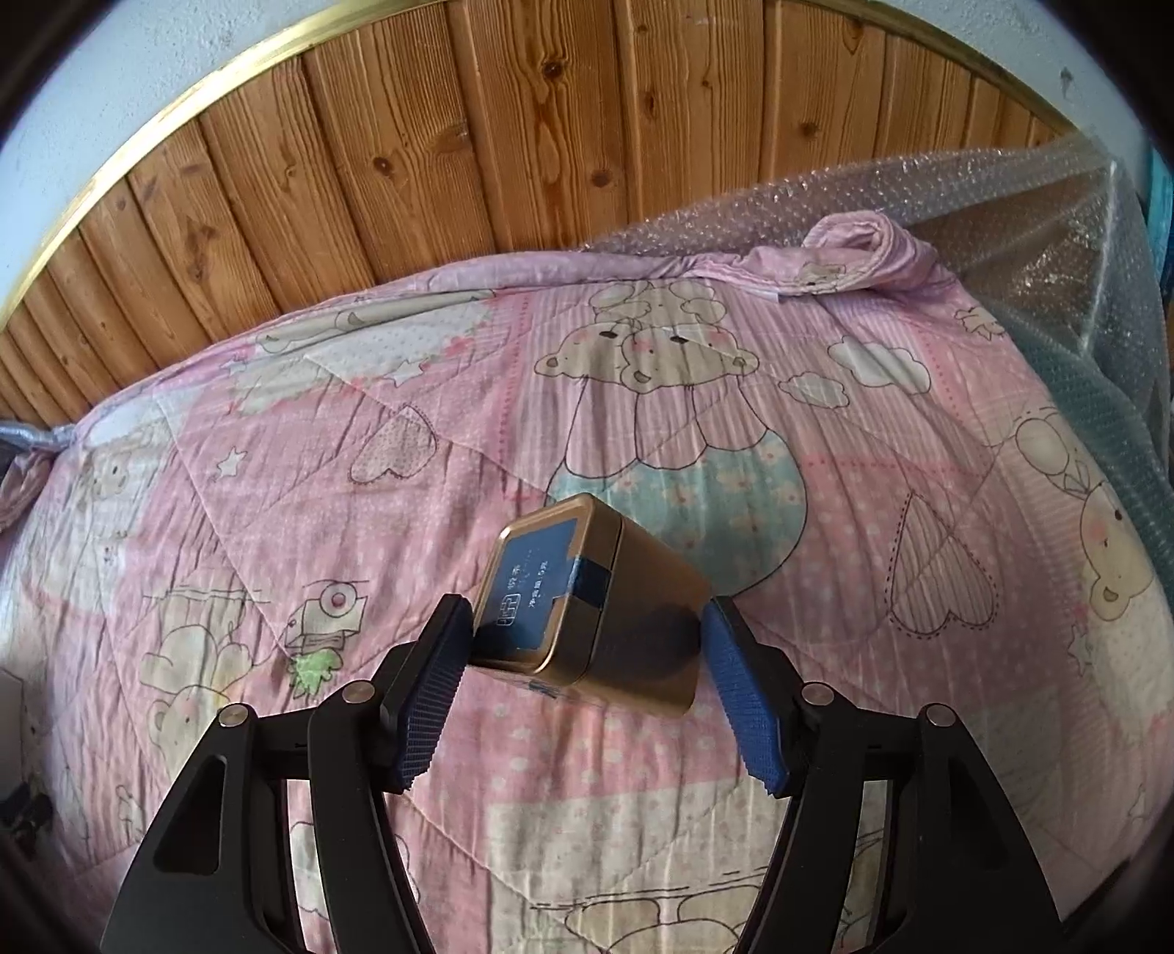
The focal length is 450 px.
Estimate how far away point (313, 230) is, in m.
0.24
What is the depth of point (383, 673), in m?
0.08
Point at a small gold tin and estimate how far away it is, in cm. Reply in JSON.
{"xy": [588, 607], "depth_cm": 10.0}
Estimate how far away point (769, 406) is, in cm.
20.4
